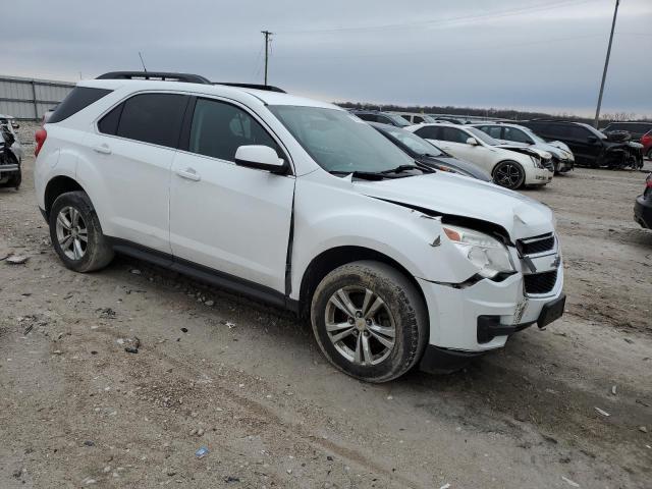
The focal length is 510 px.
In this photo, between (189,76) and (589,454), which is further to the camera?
(189,76)

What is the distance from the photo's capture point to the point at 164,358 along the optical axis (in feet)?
12.0

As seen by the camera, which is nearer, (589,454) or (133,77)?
(589,454)

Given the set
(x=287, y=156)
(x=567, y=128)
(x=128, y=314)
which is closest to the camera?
(x=287, y=156)

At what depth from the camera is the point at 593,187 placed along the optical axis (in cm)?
1424

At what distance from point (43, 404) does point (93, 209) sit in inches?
87.2

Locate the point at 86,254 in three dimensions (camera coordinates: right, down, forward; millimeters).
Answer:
(-2307, 93, 4945)

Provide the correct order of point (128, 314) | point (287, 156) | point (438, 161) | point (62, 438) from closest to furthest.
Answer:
point (62, 438) < point (287, 156) < point (128, 314) < point (438, 161)

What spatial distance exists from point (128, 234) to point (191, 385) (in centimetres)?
179

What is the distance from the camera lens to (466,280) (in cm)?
298

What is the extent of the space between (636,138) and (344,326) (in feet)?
97.6

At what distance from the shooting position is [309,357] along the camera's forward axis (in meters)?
3.80

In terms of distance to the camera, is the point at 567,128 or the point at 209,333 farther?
the point at 567,128

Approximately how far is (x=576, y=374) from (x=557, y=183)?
1239 centimetres

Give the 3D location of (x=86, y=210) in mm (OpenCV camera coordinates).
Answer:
(-2232, -318, 4785)

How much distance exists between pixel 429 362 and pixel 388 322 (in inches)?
14.4

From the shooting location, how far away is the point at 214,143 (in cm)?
401

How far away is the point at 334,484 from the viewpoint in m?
2.56

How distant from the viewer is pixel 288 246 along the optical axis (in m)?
3.56

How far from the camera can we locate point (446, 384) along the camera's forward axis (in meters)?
3.55

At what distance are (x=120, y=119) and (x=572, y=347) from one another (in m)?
4.34

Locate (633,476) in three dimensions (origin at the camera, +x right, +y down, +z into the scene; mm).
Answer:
(1624, 1225, 2719)

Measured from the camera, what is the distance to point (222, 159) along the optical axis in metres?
3.91
